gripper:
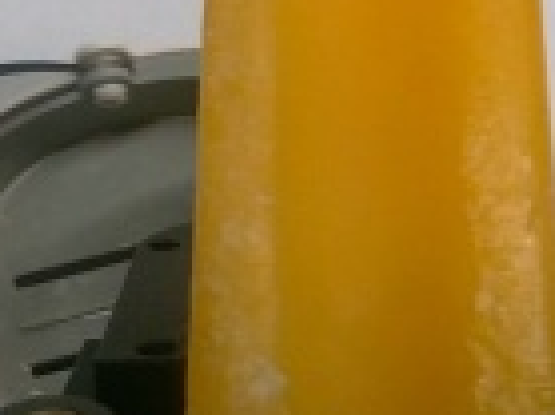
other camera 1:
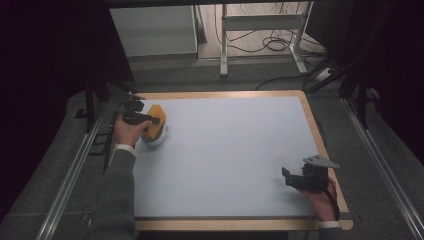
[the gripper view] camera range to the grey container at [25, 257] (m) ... 0.156
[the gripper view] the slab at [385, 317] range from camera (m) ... 0.073
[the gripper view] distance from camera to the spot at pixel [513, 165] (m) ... 0.078
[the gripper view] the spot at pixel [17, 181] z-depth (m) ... 0.160
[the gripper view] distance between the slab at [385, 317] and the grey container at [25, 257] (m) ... 0.099
